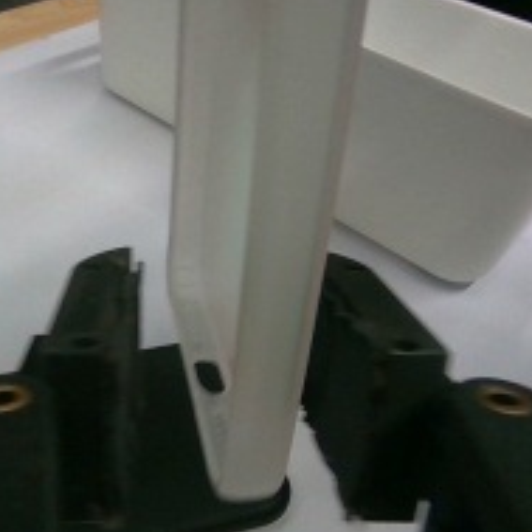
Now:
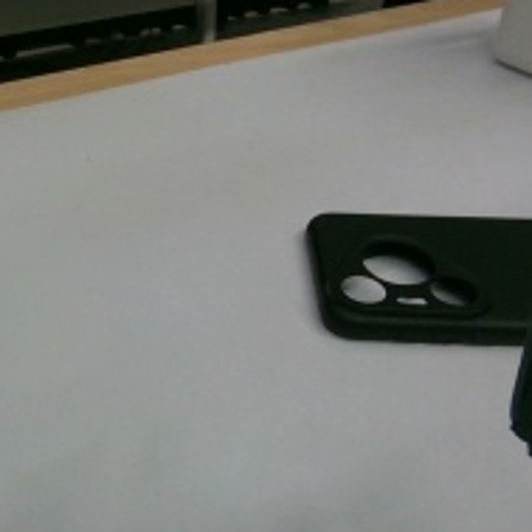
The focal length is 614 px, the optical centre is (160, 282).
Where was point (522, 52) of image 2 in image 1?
[124, 83]
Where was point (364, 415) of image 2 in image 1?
out of view
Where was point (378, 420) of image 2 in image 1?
out of view
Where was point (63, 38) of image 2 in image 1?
out of view
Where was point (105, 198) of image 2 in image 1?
out of view
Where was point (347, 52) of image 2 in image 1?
out of view
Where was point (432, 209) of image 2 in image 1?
out of view
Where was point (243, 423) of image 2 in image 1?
out of view
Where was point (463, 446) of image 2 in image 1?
out of view
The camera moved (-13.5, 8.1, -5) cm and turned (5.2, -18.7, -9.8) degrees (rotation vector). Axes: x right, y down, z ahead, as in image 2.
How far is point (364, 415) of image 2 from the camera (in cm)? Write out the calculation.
In image 1: out of view, so can't triangulate
Depth ≈ 21.1 cm
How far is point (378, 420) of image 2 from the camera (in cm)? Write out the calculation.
In image 1: out of view, so can't triangulate
Depth ≈ 20.8 cm
